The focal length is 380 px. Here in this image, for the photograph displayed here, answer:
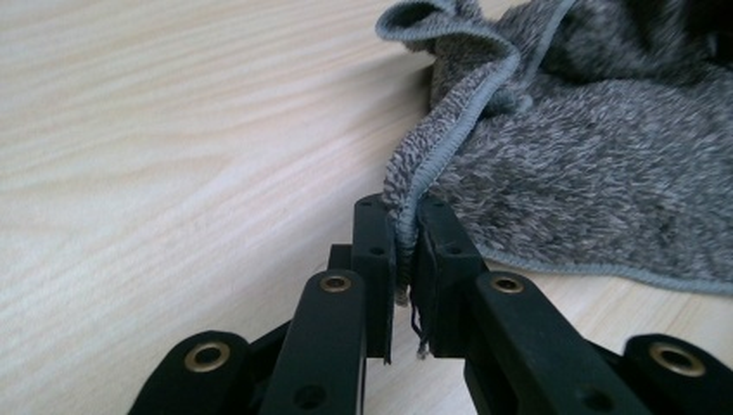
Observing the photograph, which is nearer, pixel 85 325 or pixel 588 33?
pixel 85 325

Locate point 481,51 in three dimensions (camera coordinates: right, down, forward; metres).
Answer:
(0.046, -0.063, 0.149)

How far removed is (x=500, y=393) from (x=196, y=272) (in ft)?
0.344

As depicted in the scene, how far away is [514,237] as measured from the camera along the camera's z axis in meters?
0.144

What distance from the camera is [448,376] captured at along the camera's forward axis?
0.129 m

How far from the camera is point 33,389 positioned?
0.104m

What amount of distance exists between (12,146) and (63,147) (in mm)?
16

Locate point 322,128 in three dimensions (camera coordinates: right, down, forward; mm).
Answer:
(-20, -36, 173)

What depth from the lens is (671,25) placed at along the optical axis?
19.7cm

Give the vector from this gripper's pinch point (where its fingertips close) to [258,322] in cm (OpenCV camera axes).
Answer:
(-4.6, 3.1, 1.1)

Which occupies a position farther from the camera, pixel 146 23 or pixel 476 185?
pixel 146 23

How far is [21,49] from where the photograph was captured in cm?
16.0

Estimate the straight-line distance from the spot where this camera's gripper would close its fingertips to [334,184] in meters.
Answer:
0.053

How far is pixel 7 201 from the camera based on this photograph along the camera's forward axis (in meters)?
0.127

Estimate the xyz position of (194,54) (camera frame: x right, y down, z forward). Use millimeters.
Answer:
(-83, -74, 180)

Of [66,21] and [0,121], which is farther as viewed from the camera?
[66,21]

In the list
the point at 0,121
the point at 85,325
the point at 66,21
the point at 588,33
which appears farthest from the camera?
the point at 588,33

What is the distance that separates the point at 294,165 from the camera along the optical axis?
15.9 centimetres

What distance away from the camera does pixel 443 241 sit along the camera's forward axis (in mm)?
81

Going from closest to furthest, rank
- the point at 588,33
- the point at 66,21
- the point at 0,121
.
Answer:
the point at 0,121
the point at 66,21
the point at 588,33

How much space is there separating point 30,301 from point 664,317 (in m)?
0.235

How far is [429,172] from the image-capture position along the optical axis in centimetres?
10.0

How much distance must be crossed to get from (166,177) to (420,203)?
103 mm

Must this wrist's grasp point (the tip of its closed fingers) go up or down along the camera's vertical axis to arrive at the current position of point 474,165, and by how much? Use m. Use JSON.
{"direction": "up", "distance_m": 0.026}

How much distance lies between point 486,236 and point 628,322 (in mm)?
73

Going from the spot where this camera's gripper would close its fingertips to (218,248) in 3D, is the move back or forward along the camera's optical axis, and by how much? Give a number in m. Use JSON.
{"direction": "forward", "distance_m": 0.021}

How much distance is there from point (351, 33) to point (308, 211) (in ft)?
0.391
